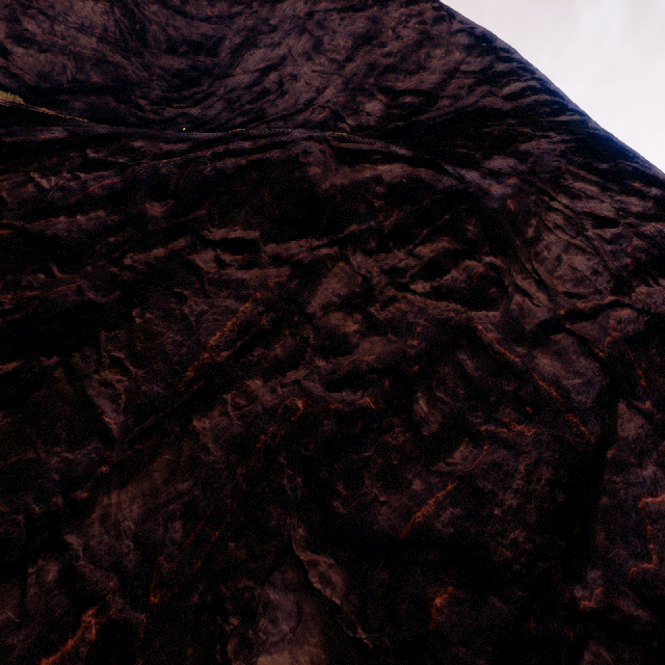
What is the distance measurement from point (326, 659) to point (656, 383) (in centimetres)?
227

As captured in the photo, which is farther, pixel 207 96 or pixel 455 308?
pixel 207 96

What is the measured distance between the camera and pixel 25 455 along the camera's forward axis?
4.93 feet

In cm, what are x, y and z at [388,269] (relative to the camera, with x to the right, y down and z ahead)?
(39, -44, 231)

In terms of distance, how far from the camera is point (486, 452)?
5.39ft

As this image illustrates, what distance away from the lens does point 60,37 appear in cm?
597

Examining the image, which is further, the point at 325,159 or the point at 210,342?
the point at 325,159

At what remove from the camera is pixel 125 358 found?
1849 millimetres

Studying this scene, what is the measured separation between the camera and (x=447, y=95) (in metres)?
5.39

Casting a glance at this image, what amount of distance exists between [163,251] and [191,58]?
284 inches

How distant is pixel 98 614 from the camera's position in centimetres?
118

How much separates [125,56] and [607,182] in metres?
8.39

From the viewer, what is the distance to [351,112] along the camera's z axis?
5211 mm

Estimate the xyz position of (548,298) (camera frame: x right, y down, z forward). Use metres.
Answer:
(1.47, -0.23, 2.27)

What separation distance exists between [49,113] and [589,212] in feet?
19.5

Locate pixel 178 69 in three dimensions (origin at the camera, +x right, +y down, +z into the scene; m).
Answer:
(-3.18, -5.43, 6.86)

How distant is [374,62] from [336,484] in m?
7.01

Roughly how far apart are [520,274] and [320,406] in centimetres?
173

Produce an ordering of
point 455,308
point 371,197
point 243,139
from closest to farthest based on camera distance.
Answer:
point 455,308 → point 371,197 → point 243,139

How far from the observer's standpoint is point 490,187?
9.56 feet

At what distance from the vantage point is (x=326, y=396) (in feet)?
5.87

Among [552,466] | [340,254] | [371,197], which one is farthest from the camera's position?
[371,197]

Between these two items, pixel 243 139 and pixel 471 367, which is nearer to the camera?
pixel 471 367
